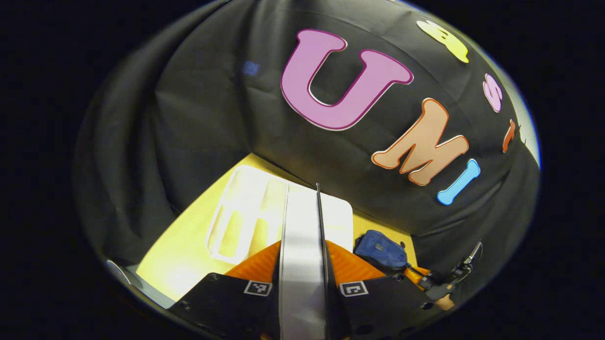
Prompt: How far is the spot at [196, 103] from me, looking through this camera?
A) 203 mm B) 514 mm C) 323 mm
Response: C)

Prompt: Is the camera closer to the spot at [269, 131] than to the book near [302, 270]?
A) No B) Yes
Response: A)

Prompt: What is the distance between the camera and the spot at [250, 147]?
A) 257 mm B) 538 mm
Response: B)

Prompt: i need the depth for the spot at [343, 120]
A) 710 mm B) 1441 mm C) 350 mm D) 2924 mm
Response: C)

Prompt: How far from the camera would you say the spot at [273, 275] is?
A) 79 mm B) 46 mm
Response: A)

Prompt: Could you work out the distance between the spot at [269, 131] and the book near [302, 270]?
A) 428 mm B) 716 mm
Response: A)

